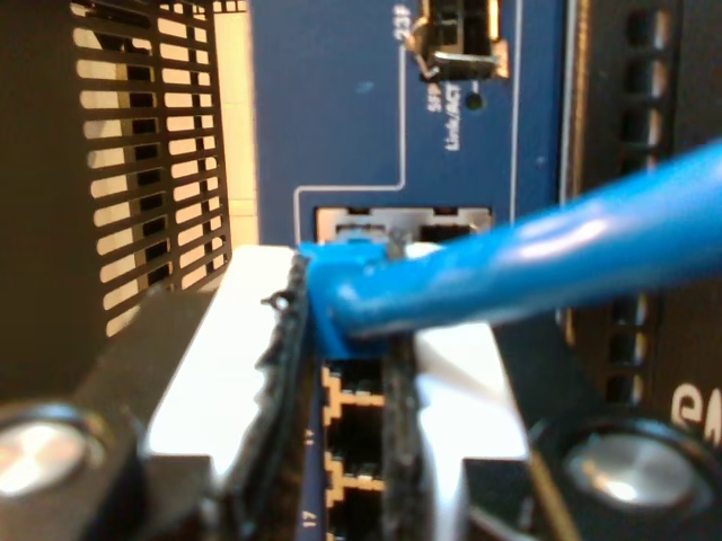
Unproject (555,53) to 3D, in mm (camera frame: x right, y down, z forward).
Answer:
(25, -28, 91)

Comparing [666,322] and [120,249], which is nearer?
[666,322]

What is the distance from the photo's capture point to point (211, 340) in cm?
8.3

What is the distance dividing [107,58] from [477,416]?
1.068ft

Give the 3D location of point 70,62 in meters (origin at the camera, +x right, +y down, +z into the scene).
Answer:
(-0.134, -0.092, 0.310)

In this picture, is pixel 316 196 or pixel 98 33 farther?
pixel 98 33

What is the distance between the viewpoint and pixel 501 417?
0.070m

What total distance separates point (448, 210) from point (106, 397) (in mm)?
51

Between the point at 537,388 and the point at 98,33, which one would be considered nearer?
the point at 537,388

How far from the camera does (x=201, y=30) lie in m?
0.464

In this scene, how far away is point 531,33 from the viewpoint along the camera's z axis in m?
0.091

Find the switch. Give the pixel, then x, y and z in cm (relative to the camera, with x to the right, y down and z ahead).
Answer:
(340, 125), at (-0.4, -2.0, 9.8)

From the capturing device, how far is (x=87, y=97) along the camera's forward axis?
1.062 ft

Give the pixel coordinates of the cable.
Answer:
(530, 265)

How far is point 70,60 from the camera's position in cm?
31.0

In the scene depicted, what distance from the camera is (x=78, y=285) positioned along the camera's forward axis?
32.0cm

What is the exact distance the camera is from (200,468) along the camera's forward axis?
6.4 cm

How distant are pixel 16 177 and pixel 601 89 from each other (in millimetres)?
256

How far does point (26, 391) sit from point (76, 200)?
0.289ft
